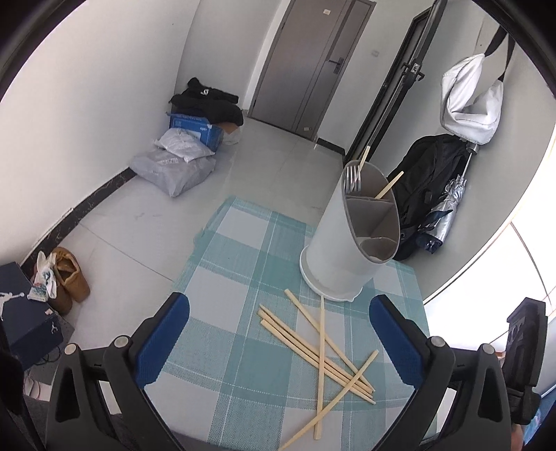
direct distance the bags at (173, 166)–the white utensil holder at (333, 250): 0.94 m
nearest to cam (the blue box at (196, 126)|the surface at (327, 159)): The blue box at (196, 126)
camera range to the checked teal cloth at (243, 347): 0.22 m
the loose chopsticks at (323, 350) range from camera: 0.23 m
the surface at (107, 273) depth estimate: 0.58 m
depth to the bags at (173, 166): 0.91 m
